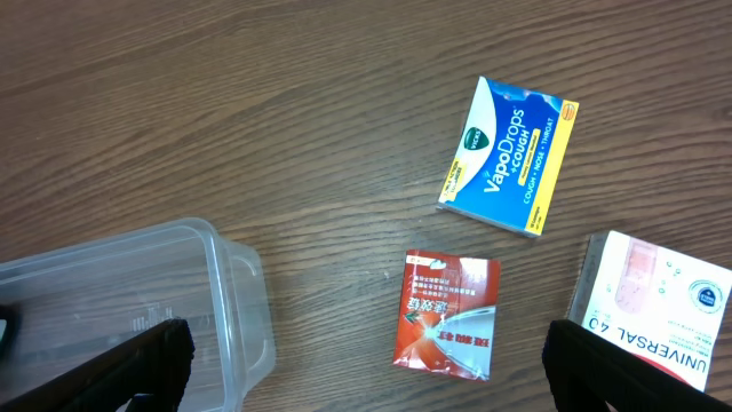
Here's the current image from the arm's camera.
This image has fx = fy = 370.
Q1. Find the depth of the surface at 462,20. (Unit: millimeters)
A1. Maybe 351 mm.

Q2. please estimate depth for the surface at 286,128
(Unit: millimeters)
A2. Estimated at 354 mm.

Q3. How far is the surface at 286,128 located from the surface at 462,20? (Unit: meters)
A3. About 0.197 m, straight-line.

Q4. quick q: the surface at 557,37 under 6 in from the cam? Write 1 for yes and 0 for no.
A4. 0

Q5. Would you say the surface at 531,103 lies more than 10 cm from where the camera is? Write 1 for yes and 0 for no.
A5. 1

